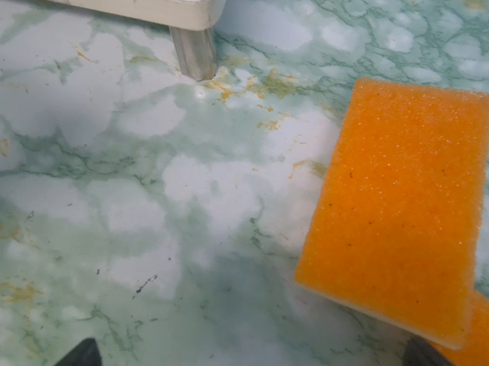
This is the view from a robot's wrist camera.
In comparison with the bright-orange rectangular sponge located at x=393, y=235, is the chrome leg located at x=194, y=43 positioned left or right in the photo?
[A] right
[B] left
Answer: B
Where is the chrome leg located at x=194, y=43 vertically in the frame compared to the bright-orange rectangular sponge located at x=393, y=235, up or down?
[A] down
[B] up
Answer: B
